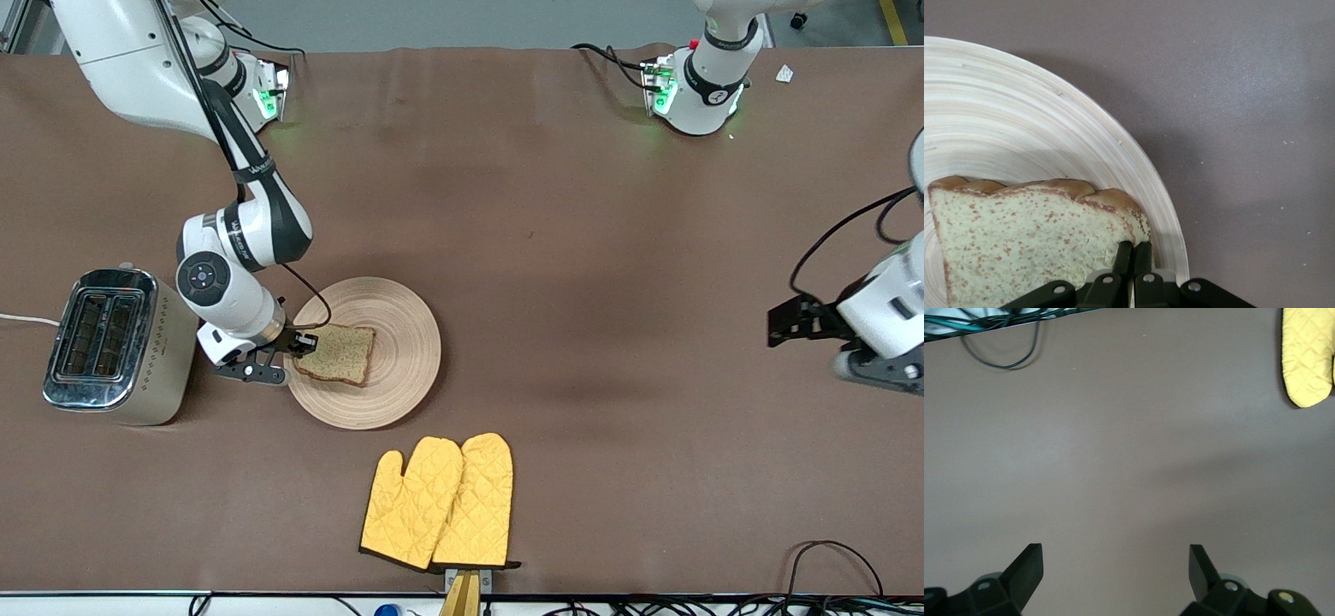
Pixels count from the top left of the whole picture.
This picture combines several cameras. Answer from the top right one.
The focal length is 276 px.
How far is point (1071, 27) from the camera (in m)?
0.187
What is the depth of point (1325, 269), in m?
0.201
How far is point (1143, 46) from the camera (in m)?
0.186
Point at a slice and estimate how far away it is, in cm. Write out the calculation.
Position in the image: (1016, 241)
Edges: (942, 253), (1146, 219)
Apparent span = sqrt((1146 - 942)**2 + (253 - 219)**2) = 207 px
True span ~ 12.8 cm
Depth = focal length * true span / apparent span = 276 * 12.8 / 207 = 17.1 cm
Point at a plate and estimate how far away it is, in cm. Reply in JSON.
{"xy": [1030, 120], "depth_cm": 16.4}
